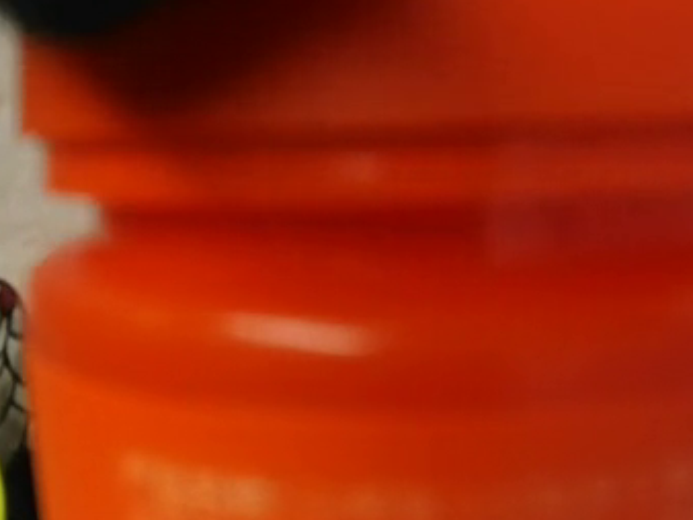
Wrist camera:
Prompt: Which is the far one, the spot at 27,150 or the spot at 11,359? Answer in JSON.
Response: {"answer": "spot at 27,150"}

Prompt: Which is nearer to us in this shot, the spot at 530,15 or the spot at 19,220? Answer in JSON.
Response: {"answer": "spot at 530,15"}

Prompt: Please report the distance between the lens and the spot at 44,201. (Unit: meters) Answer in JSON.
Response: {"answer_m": 0.441}

